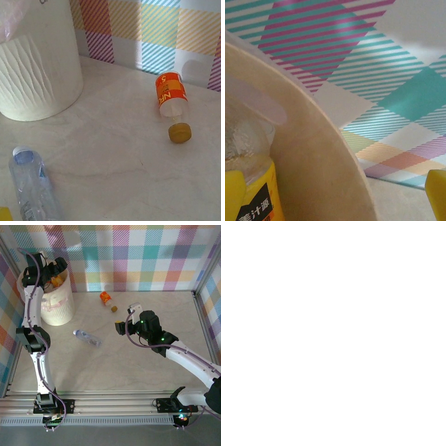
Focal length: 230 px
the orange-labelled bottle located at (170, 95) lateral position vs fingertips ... Right 92 mm
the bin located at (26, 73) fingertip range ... 396 mm
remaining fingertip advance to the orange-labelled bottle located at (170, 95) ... 359 mm
